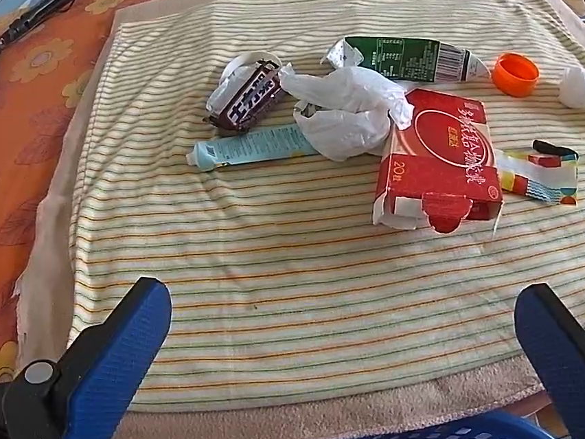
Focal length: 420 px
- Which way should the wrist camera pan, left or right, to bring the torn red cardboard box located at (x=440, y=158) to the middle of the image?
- right
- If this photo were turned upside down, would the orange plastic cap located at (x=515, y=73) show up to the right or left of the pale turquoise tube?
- left
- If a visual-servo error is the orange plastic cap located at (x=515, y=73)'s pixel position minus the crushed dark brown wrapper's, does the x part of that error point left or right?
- right
